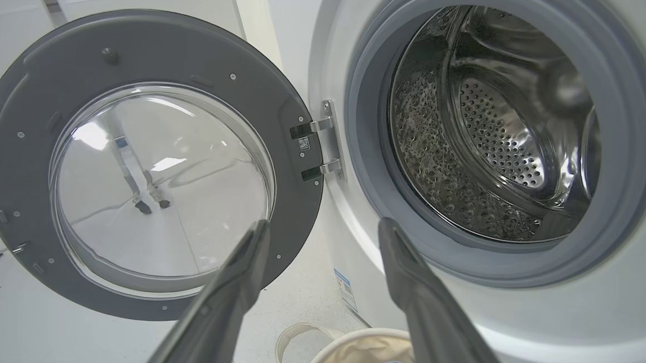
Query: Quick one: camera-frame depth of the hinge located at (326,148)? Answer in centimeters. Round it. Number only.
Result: 48
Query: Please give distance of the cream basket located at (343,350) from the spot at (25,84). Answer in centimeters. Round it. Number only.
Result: 55
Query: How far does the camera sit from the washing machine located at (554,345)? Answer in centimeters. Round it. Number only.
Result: 27
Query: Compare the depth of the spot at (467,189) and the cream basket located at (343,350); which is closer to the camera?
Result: cream basket located at (343,350)
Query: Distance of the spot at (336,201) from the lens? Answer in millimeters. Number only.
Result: 526
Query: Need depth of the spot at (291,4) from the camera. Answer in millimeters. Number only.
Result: 398
